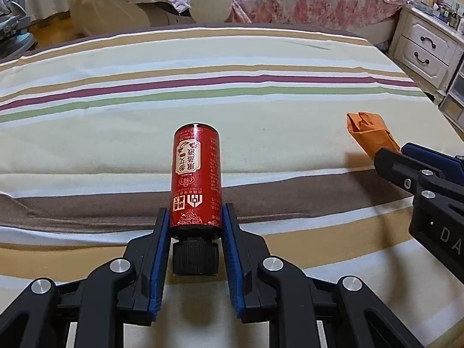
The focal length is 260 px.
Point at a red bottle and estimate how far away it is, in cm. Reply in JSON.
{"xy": [195, 188], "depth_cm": 11.0}
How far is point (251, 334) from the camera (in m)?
0.103
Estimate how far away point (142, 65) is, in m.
0.263
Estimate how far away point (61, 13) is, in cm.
221.8
